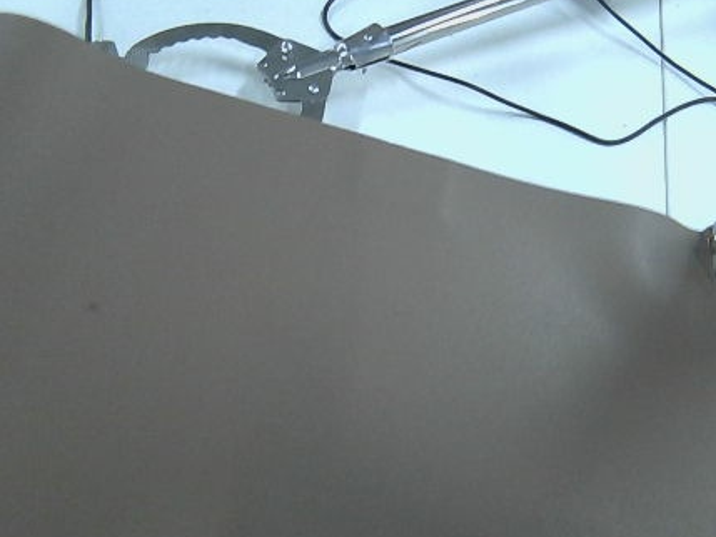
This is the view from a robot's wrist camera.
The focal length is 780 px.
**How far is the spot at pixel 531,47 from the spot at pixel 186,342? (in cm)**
Around 40.0 cm, point to point.

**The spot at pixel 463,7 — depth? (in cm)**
53.0 cm.

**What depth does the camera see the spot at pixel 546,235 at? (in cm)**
It's about 34.3 cm away.

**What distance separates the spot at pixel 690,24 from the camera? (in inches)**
The spot at pixel 690,24 sits about 24.9 in away.

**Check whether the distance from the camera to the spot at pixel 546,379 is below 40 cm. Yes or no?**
Yes

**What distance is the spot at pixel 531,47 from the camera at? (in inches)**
Its depth is about 22.8 in.

